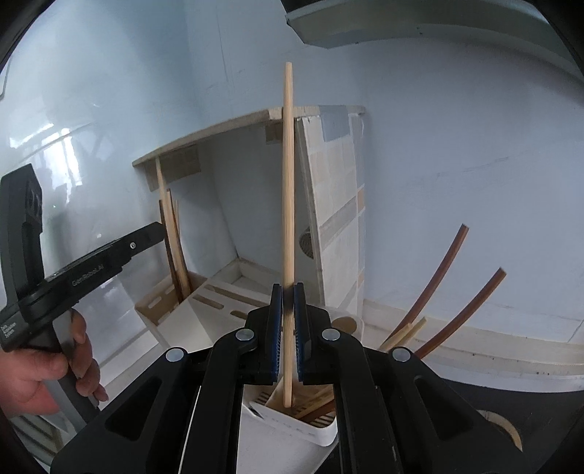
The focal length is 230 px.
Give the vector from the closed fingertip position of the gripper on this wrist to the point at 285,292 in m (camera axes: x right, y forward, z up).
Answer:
(-0.003, -0.019, 0.009)

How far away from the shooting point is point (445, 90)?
0.451 feet

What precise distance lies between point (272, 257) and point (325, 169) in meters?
0.208

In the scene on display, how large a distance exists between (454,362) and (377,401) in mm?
291

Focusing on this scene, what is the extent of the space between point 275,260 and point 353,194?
6.86 inches

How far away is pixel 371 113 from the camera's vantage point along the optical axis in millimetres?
192

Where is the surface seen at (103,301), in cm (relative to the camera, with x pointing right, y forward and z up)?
(-28.7, 24.5, -9.7)

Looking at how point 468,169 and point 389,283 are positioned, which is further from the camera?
point 389,283

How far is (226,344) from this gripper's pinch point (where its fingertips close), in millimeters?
65

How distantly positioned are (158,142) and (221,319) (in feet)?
0.969

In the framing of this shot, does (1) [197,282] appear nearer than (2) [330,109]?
No

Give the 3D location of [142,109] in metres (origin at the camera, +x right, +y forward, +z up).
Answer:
(-0.236, 0.254, 0.206)

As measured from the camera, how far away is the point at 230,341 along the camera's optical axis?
0.070 metres

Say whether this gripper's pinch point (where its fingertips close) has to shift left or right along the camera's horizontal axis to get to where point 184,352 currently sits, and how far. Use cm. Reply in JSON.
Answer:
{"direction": "left", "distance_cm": 3.8}

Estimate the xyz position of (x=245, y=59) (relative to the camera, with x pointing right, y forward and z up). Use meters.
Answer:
(-0.062, 0.228, 0.244)

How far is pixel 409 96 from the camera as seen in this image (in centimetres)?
16.0

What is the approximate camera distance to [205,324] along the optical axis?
207 mm

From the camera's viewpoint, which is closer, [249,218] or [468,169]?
[468,169]

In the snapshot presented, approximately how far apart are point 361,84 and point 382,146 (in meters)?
0.071

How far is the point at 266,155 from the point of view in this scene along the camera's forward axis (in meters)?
0.255

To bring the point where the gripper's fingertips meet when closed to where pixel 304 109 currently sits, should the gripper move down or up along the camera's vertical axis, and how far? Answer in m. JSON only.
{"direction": "up", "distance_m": 0.117}

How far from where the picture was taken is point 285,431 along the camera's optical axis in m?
0.178

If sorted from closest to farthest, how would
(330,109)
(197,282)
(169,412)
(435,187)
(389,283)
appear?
(169,412) → (330,109) → (435,187) → (197,282) → (389,283)

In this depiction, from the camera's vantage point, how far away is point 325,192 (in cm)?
16.1

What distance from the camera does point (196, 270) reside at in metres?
0.318

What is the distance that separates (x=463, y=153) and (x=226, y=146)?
0.288 meters

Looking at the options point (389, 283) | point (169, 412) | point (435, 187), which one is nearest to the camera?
point (169, 412)
